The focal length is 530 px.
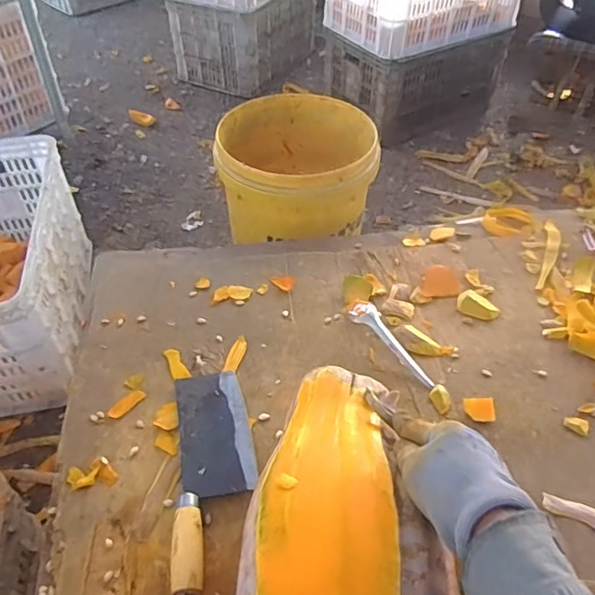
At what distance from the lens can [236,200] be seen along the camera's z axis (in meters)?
0.992

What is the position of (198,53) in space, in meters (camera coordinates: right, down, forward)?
(-0.376, -0.926, 2.030)

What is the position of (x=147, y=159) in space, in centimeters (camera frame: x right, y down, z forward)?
(-49.8, -45.6, 175.6)

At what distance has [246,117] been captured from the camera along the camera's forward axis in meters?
1.095

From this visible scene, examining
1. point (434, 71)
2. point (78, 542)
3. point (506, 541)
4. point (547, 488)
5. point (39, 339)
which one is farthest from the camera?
point (434, 71)

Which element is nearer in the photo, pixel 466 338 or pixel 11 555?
pixel 11 555

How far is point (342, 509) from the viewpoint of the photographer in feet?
1.317

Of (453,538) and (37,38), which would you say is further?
(37,38)

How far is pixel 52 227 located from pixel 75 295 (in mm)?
160

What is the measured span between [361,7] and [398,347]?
118.8 centimetres

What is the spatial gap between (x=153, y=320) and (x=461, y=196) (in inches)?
42.40

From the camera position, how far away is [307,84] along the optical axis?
2.094 meters

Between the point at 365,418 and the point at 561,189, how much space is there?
4.297ft

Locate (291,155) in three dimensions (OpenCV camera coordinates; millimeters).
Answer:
(-15, -320, 1208)

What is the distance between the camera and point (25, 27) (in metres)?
1.291

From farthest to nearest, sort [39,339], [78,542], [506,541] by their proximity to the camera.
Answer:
[39,339] > [78,542] > [506,541]

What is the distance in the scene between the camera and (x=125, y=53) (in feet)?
8.389

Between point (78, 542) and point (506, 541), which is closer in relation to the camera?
point (506, 541)

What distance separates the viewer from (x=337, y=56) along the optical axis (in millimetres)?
1728

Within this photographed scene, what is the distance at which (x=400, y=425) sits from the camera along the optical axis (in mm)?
480

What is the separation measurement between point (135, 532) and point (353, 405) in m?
0.270

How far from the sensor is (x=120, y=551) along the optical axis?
533 mm

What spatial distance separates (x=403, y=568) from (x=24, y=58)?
58.59 inches
